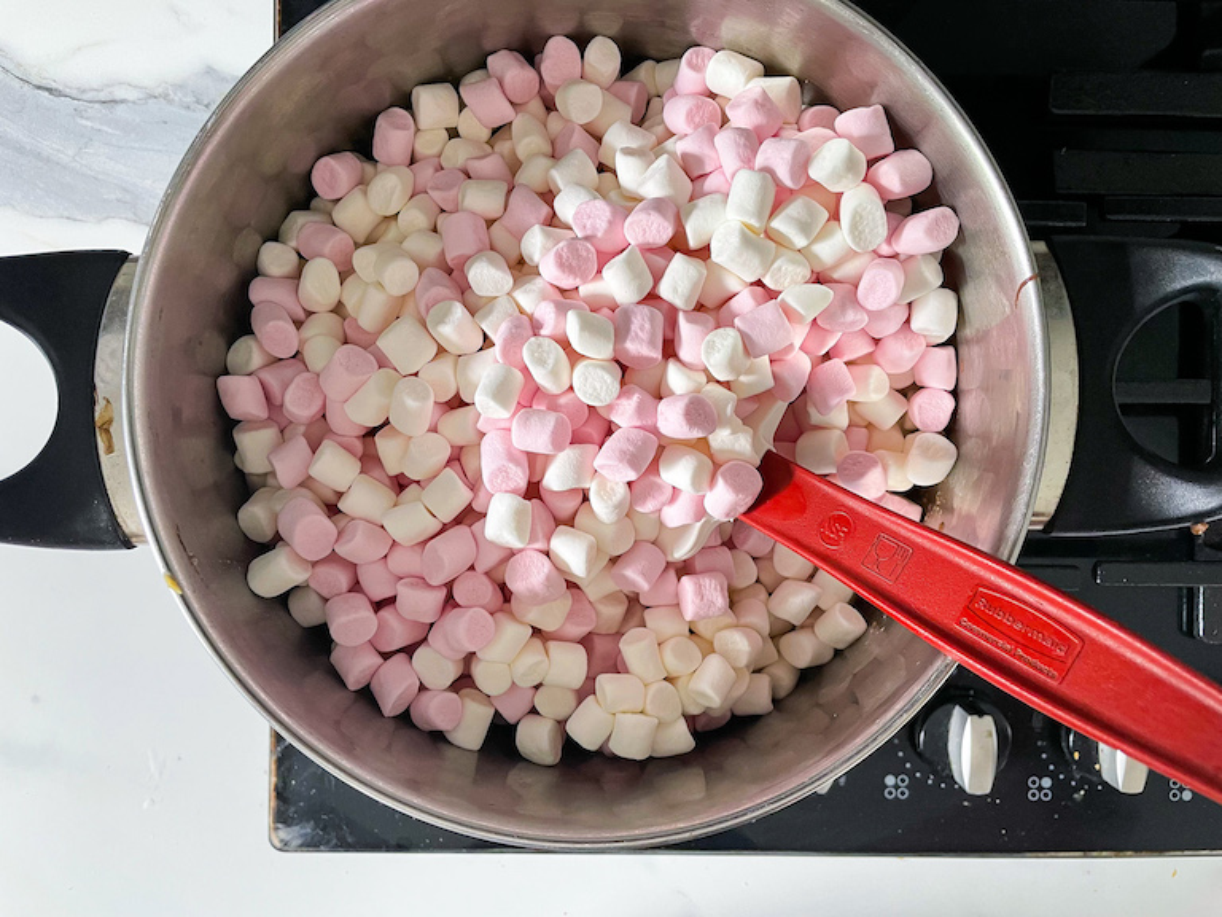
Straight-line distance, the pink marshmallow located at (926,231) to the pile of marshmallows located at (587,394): 13 centimeters.
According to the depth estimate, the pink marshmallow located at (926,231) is 50 centimeters from the camera.
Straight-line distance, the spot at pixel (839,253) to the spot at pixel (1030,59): 11 centimeters.
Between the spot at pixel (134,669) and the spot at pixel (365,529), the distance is 15 centimeters.
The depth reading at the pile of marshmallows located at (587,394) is 49 centimeters.
